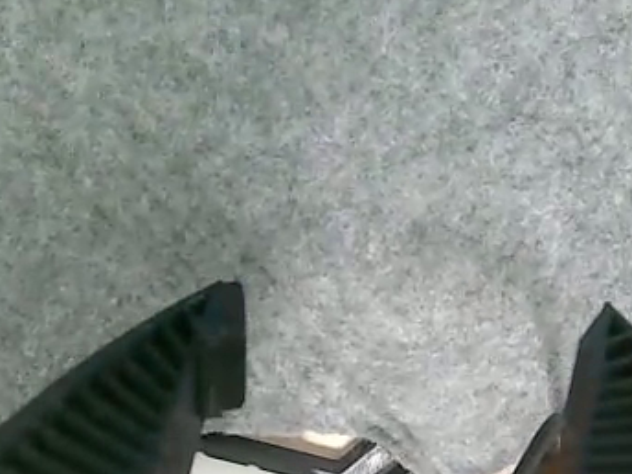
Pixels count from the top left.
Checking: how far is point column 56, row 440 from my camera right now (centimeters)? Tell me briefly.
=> About 9.6 cm from the camera.
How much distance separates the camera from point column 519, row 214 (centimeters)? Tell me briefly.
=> It's roughly 22.0 cm from the lens.
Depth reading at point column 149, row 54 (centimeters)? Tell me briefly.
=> I'd say 20.3 cm.
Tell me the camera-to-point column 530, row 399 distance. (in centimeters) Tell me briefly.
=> The depth is 23.6 cm.
